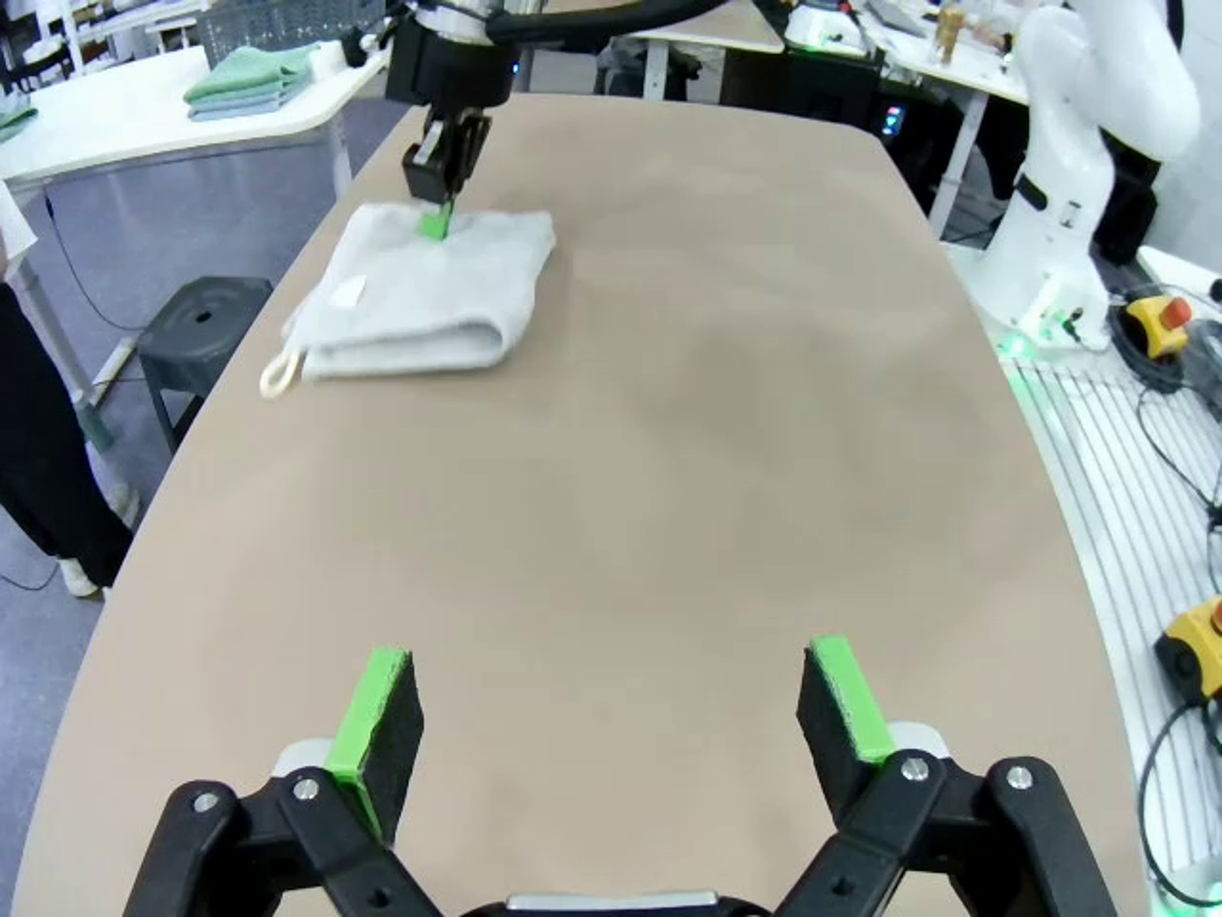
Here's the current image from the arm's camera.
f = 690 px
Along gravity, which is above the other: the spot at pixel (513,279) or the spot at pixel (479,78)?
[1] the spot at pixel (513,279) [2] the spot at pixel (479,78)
[2] the spot at pixel (479,78)
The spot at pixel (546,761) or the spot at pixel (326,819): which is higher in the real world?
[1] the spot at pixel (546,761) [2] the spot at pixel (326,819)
[2] the spot at pixel (326,819)
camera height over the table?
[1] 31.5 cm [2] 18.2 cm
[1] 31.5 cm
